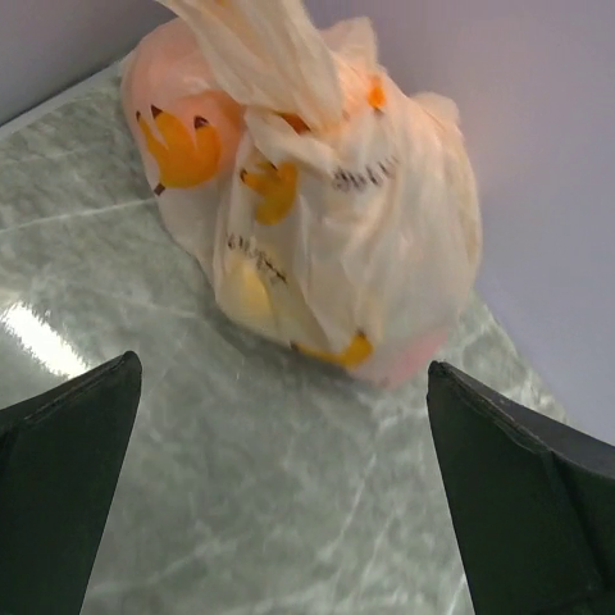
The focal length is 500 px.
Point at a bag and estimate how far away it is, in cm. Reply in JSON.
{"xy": [317, 188], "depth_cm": 23.6}
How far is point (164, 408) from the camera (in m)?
0.322
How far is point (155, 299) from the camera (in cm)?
33.0
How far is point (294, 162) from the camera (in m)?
0.237
